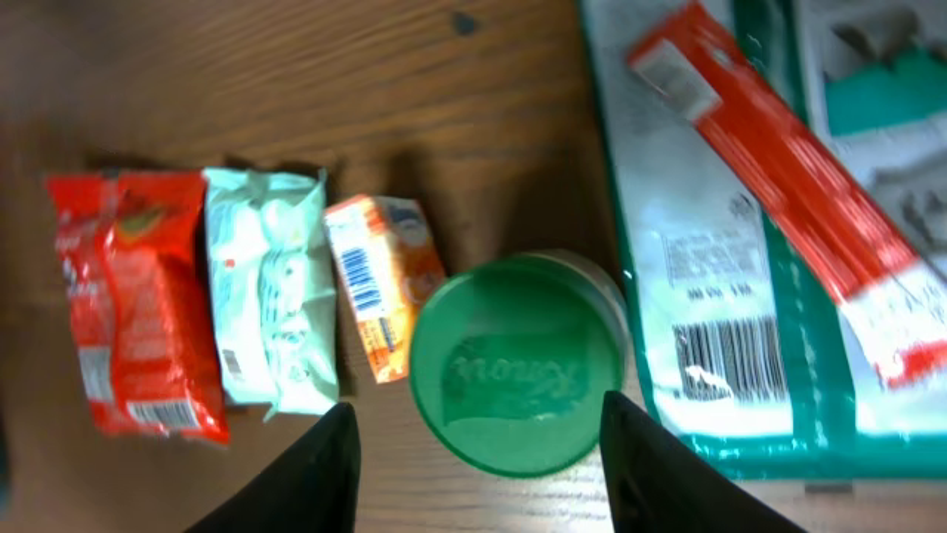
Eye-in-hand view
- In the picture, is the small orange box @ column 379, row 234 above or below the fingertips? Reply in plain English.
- The small orange box @ column 379, row 234 appears above the fingertips in the picture.
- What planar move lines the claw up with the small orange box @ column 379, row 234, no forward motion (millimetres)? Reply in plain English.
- Needs 36 mm left and 3 mm up to point at the small orange box @ column 379, row 234.
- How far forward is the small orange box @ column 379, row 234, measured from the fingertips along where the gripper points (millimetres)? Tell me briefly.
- The small orange box @ column 379, row 234: 105 mm.
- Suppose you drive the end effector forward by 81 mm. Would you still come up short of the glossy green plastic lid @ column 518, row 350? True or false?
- False
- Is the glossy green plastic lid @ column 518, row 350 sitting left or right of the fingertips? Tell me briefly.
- Easy: right.
